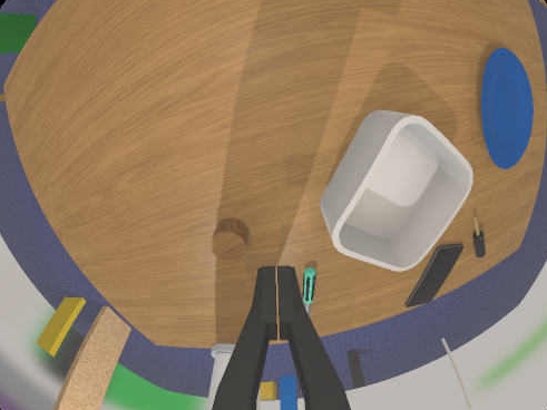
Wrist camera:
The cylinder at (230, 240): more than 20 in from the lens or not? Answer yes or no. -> no
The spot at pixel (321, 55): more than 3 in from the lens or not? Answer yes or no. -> yes
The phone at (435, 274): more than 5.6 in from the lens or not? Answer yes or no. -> yes
